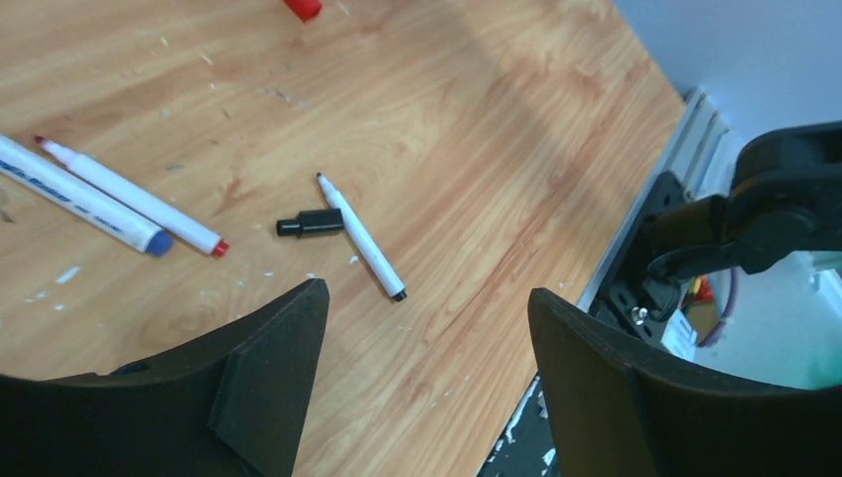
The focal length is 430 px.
[request] Please report the distance between the lens and the white pen seen at (395, 290). Measure in mm.
[reply] 239 mm
[request] On which side, left or right, of the fingers is the white pen seen at (395, 290)?
[reply] Left
